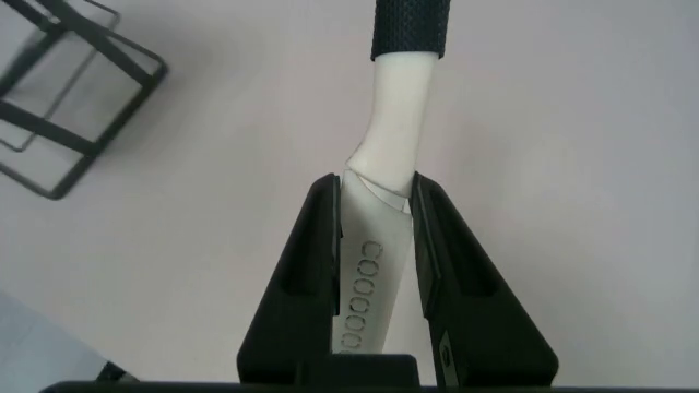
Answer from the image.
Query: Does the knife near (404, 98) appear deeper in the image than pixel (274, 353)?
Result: yes
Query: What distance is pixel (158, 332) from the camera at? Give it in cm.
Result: Looks like 28.8 centimeters.
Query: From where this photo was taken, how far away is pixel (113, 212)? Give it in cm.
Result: Pixel (113, 212) sits about 32.0 centimeters away.
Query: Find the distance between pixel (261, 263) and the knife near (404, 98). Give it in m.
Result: About 0.233 meters.
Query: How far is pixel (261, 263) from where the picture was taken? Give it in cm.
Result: About 30.7 centimeters from the camera.
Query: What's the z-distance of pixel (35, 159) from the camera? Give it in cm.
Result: Approximately 33.1 centimeters.
